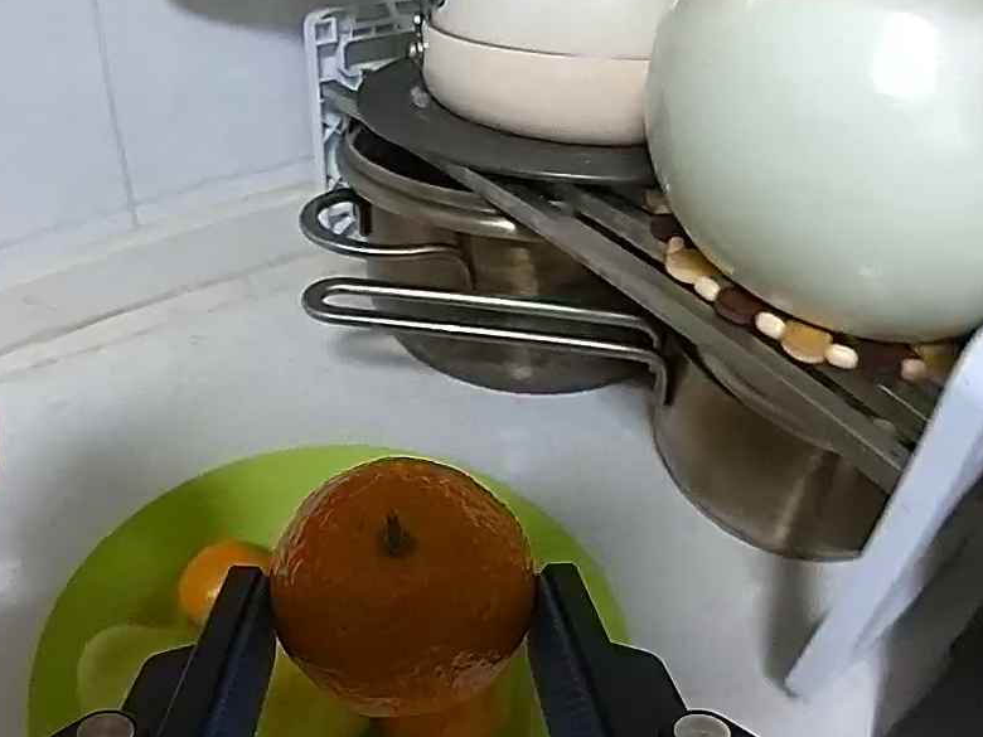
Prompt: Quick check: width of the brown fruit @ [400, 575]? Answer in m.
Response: Just about 0.038 m.

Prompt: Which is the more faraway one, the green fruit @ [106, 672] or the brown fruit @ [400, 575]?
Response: The green fruit, by depth.

